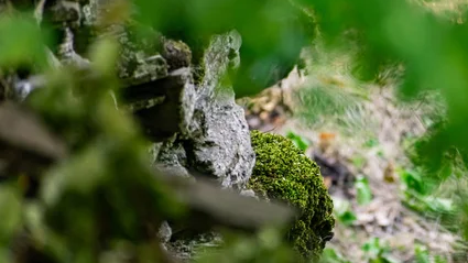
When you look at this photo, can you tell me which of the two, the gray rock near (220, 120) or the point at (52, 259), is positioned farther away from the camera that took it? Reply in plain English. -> Comparing the gray rock near (220, 120) with the point at (52, 259), the object at greater depth is the gray rock near (220, 120).
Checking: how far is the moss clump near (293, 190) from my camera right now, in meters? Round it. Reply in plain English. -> The estimated depth of the moss clump near (293, 190) from the camera is 1.9 metres.
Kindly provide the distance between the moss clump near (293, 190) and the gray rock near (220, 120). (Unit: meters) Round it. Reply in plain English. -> The direct distance between the moss clump near (293, 190) and the gray rock near (220, 120) works out to 0.2 metres.
